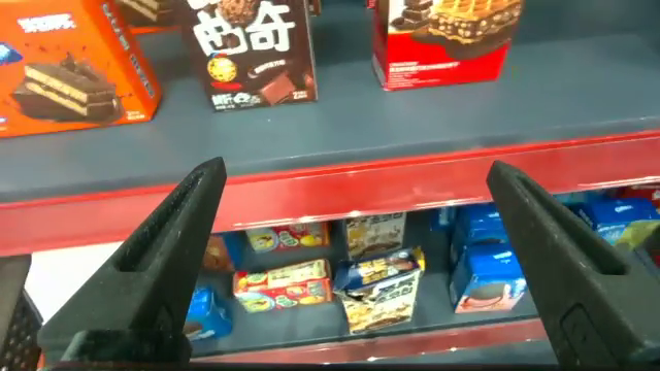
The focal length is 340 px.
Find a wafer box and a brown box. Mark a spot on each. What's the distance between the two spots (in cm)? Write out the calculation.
Wafer box: pixel (440, 37), depth ≈ 25.5 cm
Brown box: pixel (245, 35), depth ≈ 23.7 cm
Gap across the image ≈ 14.3 cm
Depth gap = 25.5 − 23.7 = 1.8 cm
Total distance = √(gap across the image² + depth gap²) = √(14.3² + 1.8²) = 14.4 cm
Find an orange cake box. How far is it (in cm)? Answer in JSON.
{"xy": [78, 83], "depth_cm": 25.5}
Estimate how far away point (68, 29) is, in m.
0.226
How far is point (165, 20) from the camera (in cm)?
39.7
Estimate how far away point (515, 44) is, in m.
0.328
